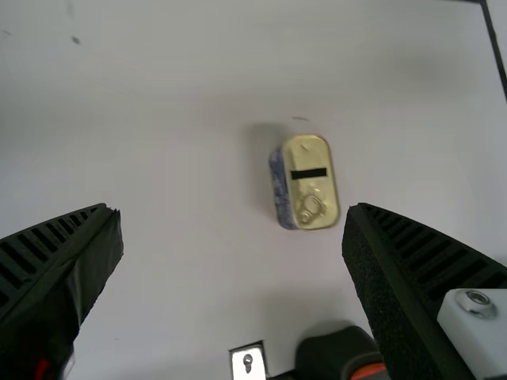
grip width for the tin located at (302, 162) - 66mm
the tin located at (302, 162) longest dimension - 95mm
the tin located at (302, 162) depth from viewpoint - 311mm
